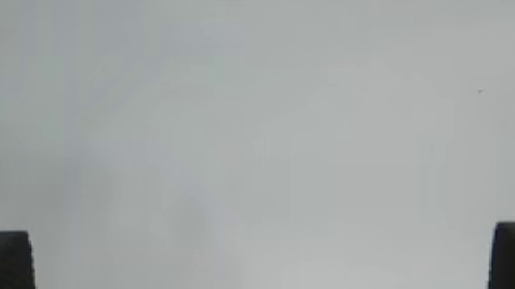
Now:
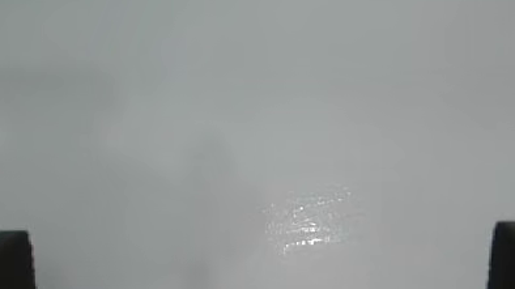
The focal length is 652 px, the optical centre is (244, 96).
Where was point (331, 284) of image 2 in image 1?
out of view
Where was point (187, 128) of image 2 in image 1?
[208, 251]
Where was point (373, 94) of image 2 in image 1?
[377, 220]
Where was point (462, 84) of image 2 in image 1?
[458, 211]
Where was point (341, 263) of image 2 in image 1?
out of view
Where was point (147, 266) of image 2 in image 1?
out of view
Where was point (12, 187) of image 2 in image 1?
out of view
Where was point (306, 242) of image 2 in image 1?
out of view
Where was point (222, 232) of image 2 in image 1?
out of view
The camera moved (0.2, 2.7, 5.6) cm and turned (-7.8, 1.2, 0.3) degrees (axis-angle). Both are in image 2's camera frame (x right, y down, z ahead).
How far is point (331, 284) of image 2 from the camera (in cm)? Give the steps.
Same point in image 1: out of view, so can't triangulate
Estimated depth: about 37.4 cm
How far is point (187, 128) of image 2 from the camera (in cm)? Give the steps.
Same point in image 1: (208, 251)
Lens distortion: small
With the camera's turn undone = (208, 251) rotated by (7.8, -1.2, -0.3) degrees = (196, 160)
Disparity in y = 160 - 128 = 32 px
Pixels from centre = 160 - 96 = 64 px
Depth = (focal length * move down - pixels from centre * move ahead) / disparity = (652 * 2.7 - 64 * 5.6) / 32 = (1760.4 - 358.4) / 32 = 1402 / 32 = 43.8 cm
